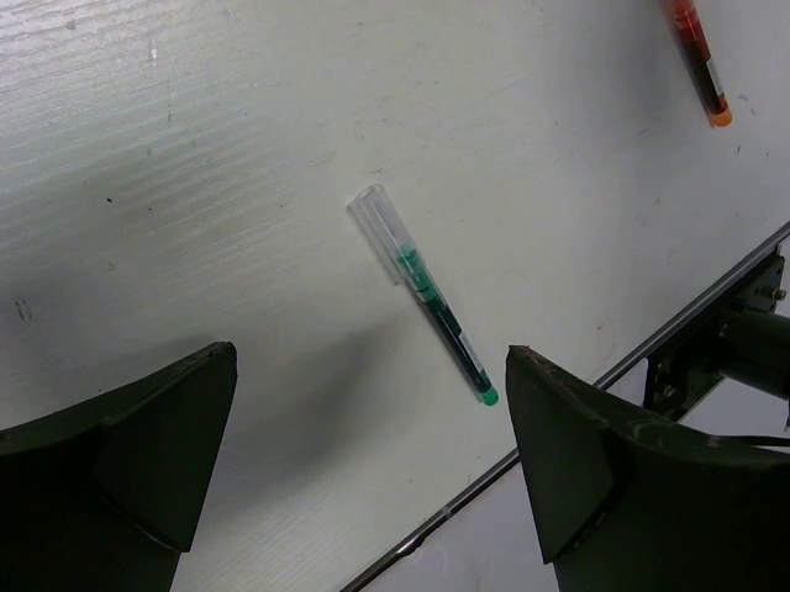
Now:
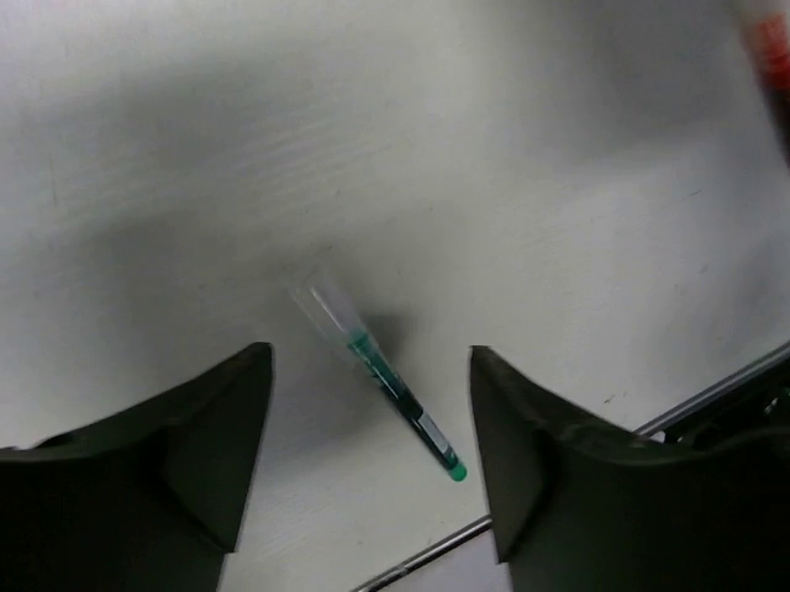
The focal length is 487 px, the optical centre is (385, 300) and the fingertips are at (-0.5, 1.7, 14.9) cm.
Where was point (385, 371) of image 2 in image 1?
[430, 287]
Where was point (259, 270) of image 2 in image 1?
[332, 186]
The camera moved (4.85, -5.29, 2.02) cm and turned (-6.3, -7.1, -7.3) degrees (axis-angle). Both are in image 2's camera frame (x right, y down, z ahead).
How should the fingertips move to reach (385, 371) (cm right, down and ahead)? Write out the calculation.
In image 1: (430, 287)
Lens distortion: small
Corrected for the turn = (430, 287) rotated by (6.3, 7.1, 7.3) degrees = (497, 242)
Parallax in y = 242 - 371 = -129 px
Pixels from centre = 242 - 300 = -58 px
Depth = (focal length * move down - pixels from centre * move ahead) / parallax = (487 * (-5.29) - (-58) * 2.02) / (-129) = (-2576.23 - (-117.16)) / (-129) = -2459.07 / (-129) = 19.1 cm
Right of the camera = (x - centre x) * depth / focal length = (385 - 385) * 19.1 / 487 = 0.0 cm
Down from the camera = (y - centre y) * depth / focal length = (371 - 300) * 19.1 / 487 = 2.8 cm
From the fingertips = (right, down, depth) - fingertips = (0.0, 2.8, 19.1) - (-0.5, 1.7, 14.9) = (0.5, 1.1, 4.2) cm
Between the fingers? no
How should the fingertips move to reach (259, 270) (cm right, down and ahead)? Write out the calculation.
In image 1: (332, 186)
Lens distortion: small
Corrected for the turn = (332, 186) rotated by (6.3, 7.1, 7.3) degrees = (411, 126)
Parallax in x = 411 - 259 = 152 px
Pixels from centre = 411 - 385 = 26 px
Depth = (focal length * move right - pixels from centre * move ahead) / parallax = (487 * 4.85 - 26 * 2.02) / 152 = (2361.95 - 52.52) / 152 = 2309.43 / 152 = 15.2 cm
Right of the camera = (x - centre x) * depth / focal length = (259 - 385) * 15.2 / 487 = -3.9 cm
Down from the camera = (y - centre y) * depth / focal length = (270 - 300) * 15.2 / 487 = -0.9 cm
From the fingertips = (right, down, depth) - fingertips = (-3.9, -0.9, 15.2) - (-0.5, 1.7, 14.9) = (-3.4, -2.6, 0.3) cm
Between the fingers? no
